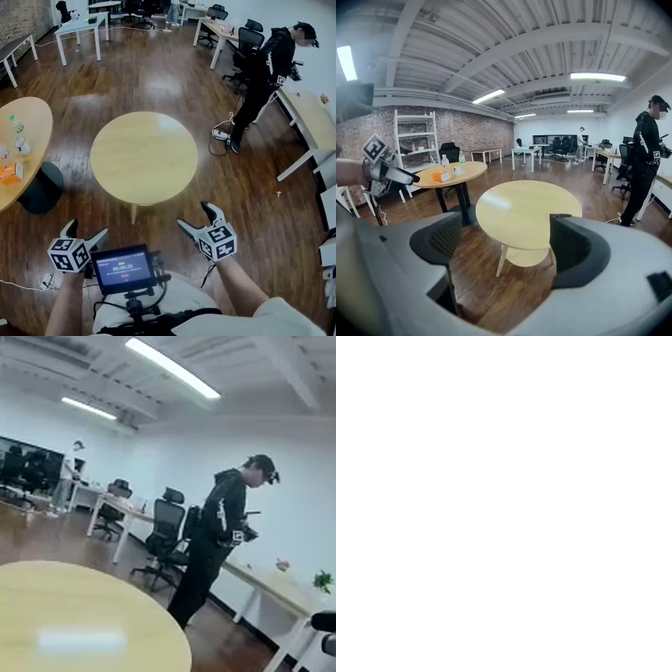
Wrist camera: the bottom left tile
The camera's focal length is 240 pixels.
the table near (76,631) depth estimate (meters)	0.455
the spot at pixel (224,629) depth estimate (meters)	2.434
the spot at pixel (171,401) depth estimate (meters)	5.053
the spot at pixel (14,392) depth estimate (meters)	4.809
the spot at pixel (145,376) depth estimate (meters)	4.177
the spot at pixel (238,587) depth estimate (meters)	3.015
